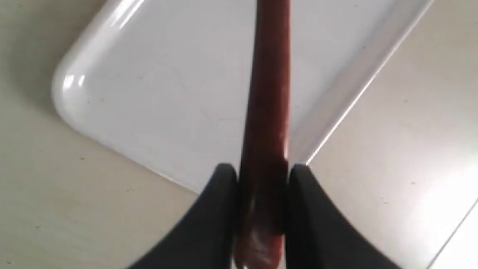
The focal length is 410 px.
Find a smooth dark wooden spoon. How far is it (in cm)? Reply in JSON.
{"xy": [264, 150], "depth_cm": 10.7}
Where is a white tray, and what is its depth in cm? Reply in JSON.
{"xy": [152, 81], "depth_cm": 26.3}
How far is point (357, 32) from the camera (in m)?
0.32
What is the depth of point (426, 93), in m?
0.38
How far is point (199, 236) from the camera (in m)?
0.08
